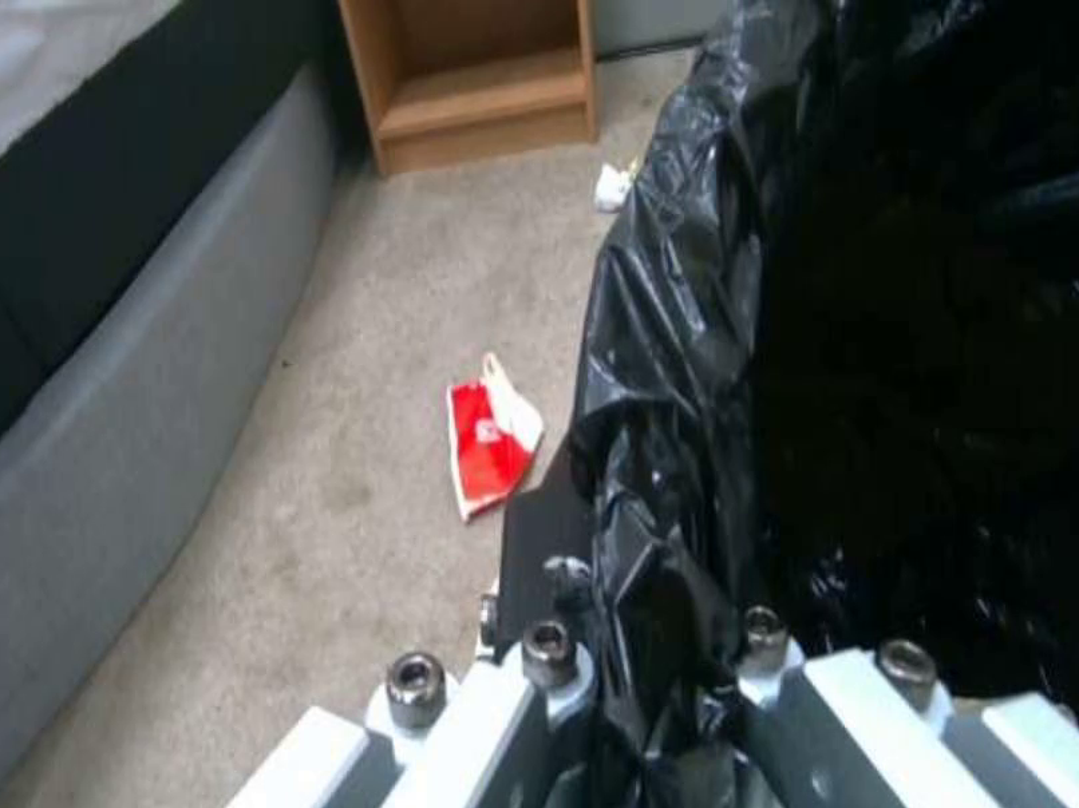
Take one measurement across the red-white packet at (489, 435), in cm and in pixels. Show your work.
True size ~ 9.6 cm
Opposite edges: (450, 438), (541, 432)
Size in the image = sqrt((541 - 450)**2 + (438 - 432)**2) = 91 px
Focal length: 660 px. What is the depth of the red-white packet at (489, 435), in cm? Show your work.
Depth = focal length * true size / size in the image = 660 * 9.6 / 91 = 69.6 cm
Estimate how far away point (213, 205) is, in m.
0.736
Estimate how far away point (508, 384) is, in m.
0.715
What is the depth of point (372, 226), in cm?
105.8
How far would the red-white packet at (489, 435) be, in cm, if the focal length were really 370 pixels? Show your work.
Depth = focal length * true size / size in the image = 370 * 9.6 / 91 = 39.0 cm
